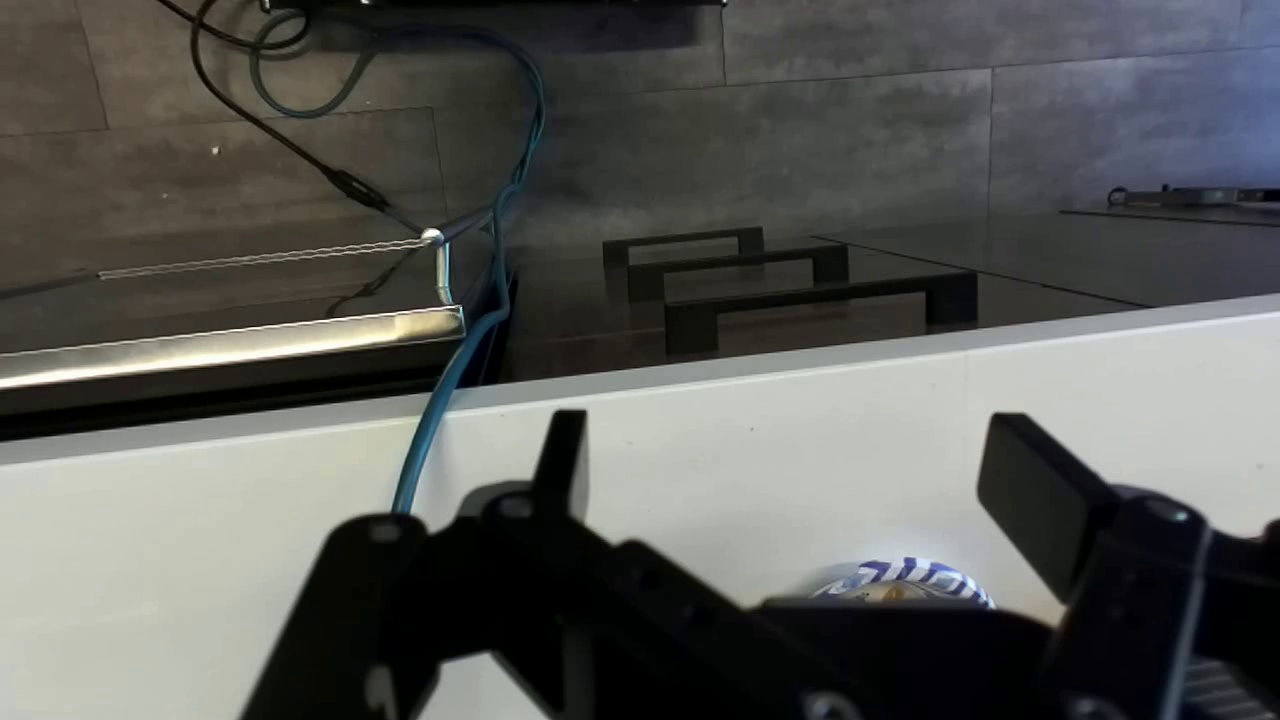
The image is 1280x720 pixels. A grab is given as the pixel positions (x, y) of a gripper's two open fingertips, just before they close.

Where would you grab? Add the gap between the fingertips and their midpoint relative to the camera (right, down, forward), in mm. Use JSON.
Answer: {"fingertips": [[395, 421], [458, 440]], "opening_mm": 30, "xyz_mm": [-104, 33, 352]}

